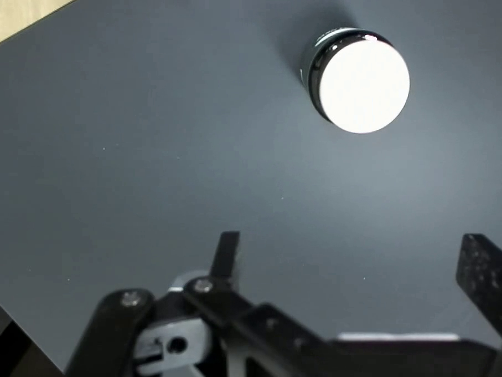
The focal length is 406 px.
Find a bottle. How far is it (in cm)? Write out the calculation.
Location: (363, 85)
Endpoints: (320, 114), (391, 43)
Size in the image = √((391 − 320)² + (114 − 43)²) = 100 px
Physical size ≈ 5.8 cm
Distance from the camera = focal length × physical size ÷ size in the image = 406 × 5.8 ÷ 100 = 23.5 cm
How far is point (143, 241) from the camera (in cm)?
42.2
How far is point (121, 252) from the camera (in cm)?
42.8
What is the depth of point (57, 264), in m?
0.43
